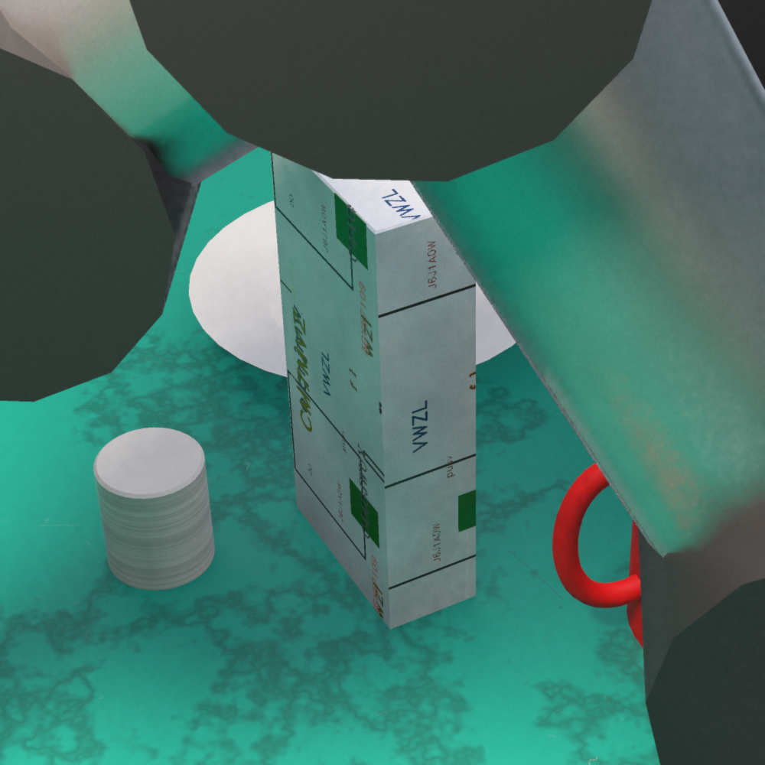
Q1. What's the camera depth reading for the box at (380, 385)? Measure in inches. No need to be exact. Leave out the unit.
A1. 28

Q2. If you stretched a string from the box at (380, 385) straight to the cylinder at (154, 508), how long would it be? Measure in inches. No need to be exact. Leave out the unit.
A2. 5

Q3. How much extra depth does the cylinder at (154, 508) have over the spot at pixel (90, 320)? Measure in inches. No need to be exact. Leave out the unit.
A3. 12

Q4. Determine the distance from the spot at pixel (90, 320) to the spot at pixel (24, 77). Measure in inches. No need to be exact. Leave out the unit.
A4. 3

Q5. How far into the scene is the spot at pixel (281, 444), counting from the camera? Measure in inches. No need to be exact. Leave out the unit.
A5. 34

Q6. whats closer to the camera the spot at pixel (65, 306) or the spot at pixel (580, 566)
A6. spot at pixel (65, 306)

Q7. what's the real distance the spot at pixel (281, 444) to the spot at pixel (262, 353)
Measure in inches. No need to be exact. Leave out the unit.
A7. 2

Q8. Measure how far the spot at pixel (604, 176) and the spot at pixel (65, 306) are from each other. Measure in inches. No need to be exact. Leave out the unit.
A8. 6

